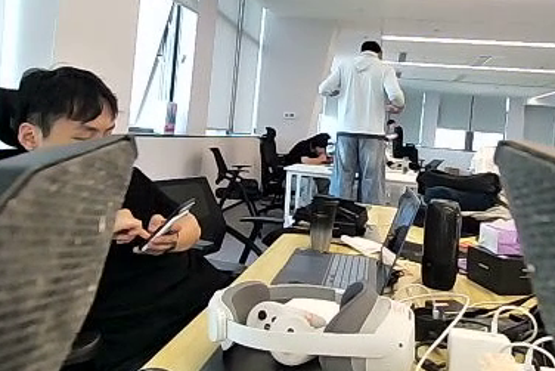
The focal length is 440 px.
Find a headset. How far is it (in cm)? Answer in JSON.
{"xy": [363, 346], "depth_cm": 57.1}
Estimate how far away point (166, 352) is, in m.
0.681
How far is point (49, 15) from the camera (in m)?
1.386
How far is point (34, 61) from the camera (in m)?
1.398
